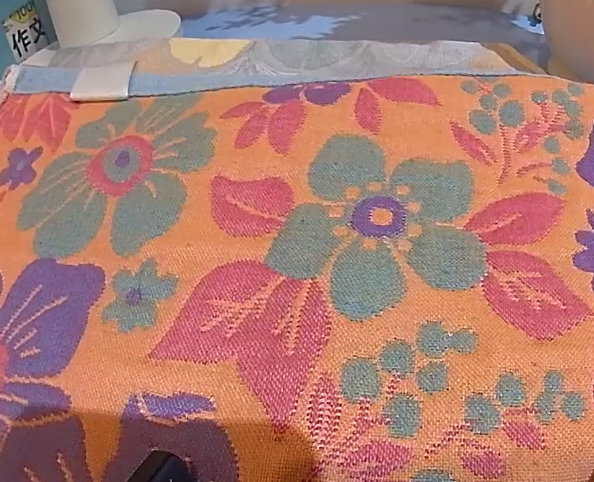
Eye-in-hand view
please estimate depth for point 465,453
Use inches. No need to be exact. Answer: 4 in from the camera.
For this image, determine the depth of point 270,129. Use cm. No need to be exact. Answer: Somewhere near 20 cm.
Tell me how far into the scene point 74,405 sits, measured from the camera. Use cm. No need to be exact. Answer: Somewhere near 13 cm.
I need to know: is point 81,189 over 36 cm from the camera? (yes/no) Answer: No.
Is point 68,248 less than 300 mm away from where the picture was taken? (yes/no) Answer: Yes.
